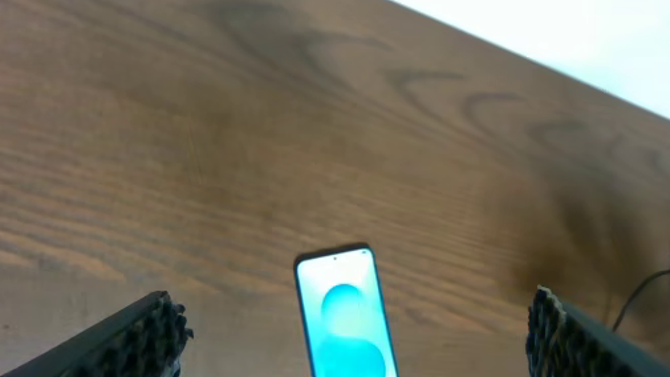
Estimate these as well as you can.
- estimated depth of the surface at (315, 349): 14.5 in
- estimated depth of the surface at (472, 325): 17.0 in
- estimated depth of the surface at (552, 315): 3.6 in
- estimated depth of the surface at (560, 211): 20.0 in
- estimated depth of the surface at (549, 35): 19.9 in
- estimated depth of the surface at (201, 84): 15.4 in
